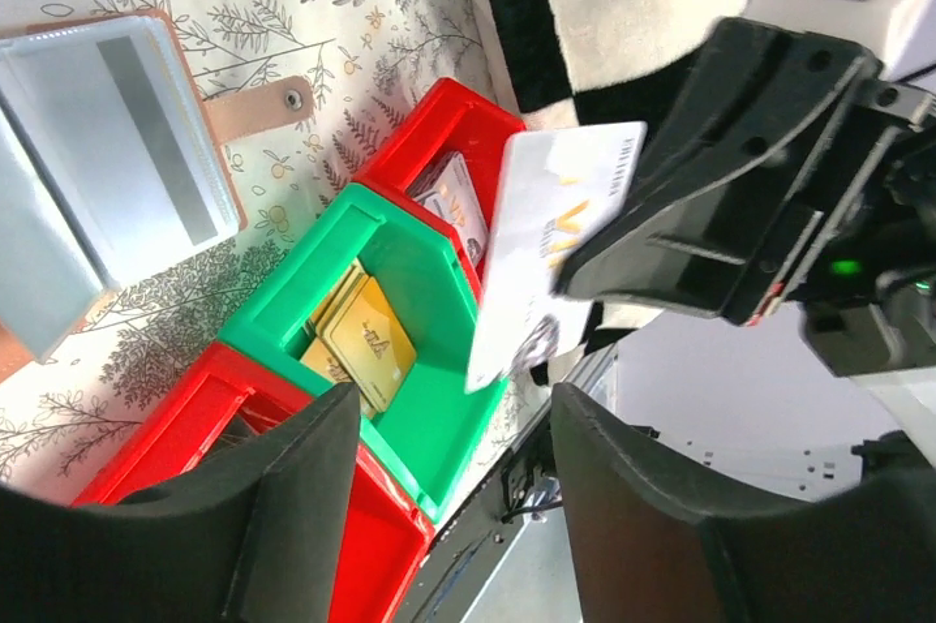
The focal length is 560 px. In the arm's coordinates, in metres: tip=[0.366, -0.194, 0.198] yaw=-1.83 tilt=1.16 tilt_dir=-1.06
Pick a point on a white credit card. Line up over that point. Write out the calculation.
White credit card: at (567, 167)
Spot straight below the gripper: (100, 317)
Offset right in the picture ≈ 0.028 m
Offset up in the picture ≈ 0.057 m
Picture right, in the arm's axes = (cos(yaw), sin(yaw)) = (cos(-1.83), sin(-1.83)) = (-0.256, -0.967)
Picture up, in the arm's axes = (-sin(yaw), cos(yaw)) = (0.967, -0.256)
Move = offset right · picture right + offset up · picture up = 0.028 · (-0.256, -0.967) + 0.057 · (0.967, -0.256) = (0.048, -0.042) m
New position = tip + move = (0.366, -0.194) + (0.048, -0.042) = (0.414, -0.236) m
Length of the move = √(0.048² + (-0.042)²) = 0.064 m
Lined up before moving (within 0.02 m)? 0.064 ≥ 0.02, so no
